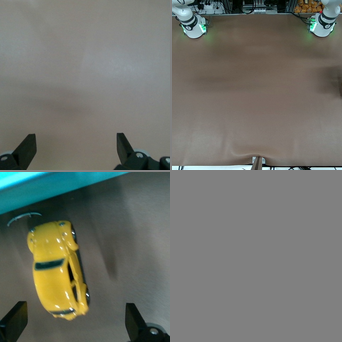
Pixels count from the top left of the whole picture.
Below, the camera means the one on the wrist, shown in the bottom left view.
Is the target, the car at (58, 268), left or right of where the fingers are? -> left
